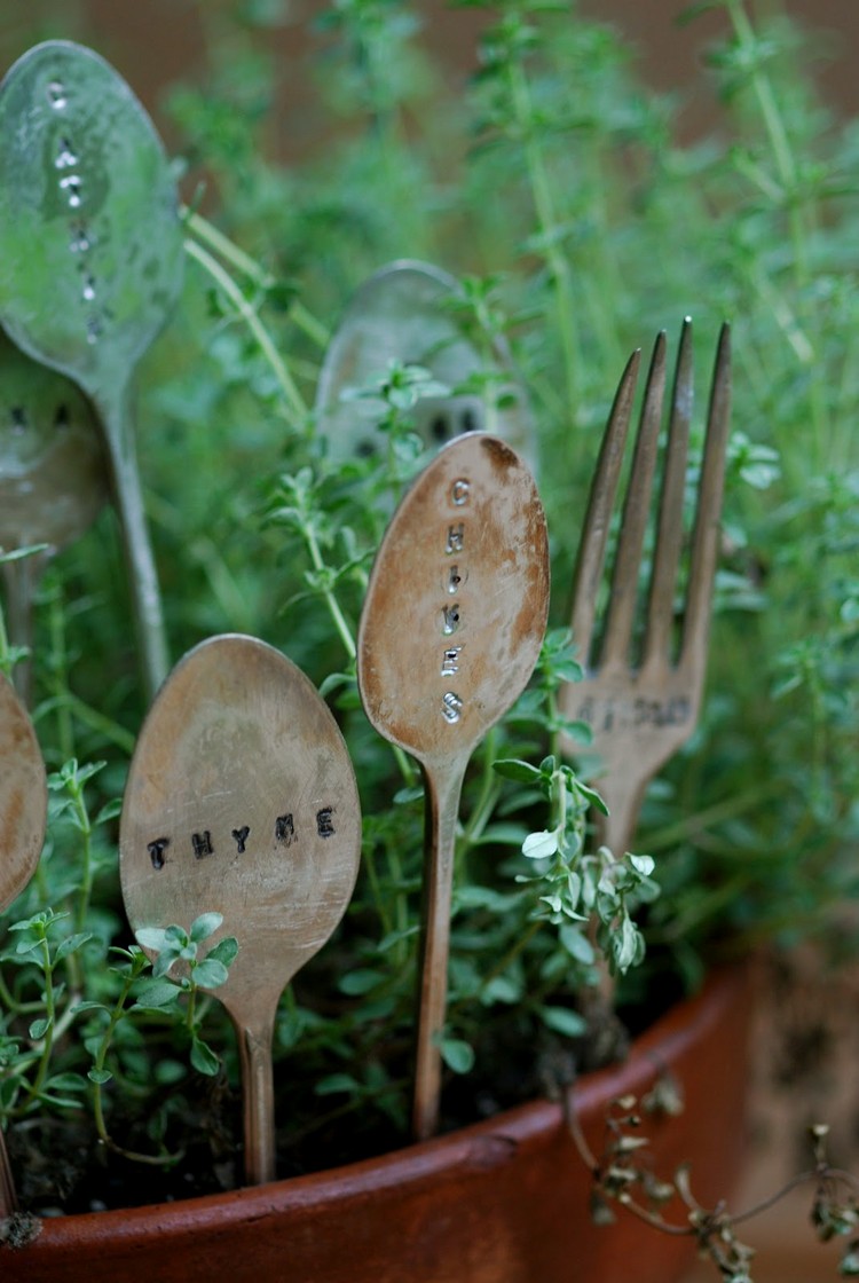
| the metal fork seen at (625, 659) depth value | 36.7 cm |
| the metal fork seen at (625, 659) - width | 2.5 cm |
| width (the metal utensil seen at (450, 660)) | 2.7 cm |
